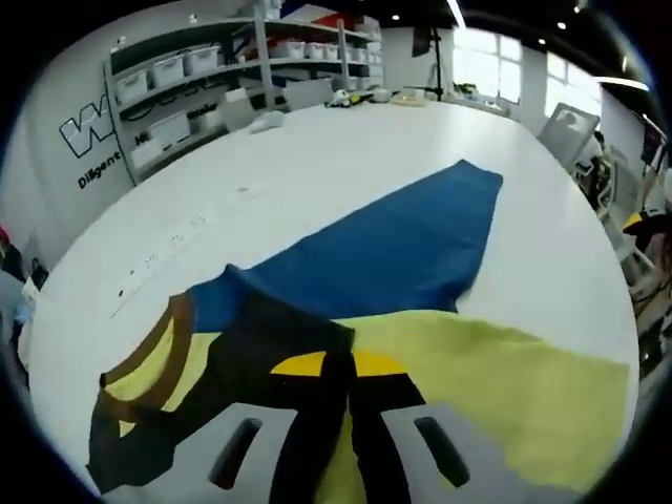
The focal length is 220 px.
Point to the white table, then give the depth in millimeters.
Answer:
[345,147], 406 millimeters

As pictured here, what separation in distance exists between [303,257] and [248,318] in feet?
0.227

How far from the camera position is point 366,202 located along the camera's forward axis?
247 mm

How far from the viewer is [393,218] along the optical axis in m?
0.216

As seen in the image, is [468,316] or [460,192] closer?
[468,316]

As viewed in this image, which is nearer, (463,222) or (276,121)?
(463,222)

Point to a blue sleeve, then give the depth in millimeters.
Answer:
(398,248), 186 millimeters

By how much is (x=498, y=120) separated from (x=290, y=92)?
1207mm

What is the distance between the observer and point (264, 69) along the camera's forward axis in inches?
61.39

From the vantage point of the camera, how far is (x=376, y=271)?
169 millimetres

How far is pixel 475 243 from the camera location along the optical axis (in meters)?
0.183

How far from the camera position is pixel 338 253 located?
0.610 ft

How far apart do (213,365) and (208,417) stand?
3.7 centimetres

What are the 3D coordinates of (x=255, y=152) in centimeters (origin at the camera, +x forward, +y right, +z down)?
(45.0, -19.5, -22.6)

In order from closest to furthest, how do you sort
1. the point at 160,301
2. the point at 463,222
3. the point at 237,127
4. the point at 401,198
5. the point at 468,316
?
1. the point at 468,316
2. the point at 160,301
3. the point at 463,222
4. the point at 401,198
5. the point at 237,127

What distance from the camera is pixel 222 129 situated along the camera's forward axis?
160.0cm

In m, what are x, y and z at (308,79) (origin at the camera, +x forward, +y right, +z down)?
(2.729, -0.512, -2.715)

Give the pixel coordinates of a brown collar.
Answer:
(147,352)

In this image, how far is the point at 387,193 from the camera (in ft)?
0.847

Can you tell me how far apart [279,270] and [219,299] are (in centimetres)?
5.6
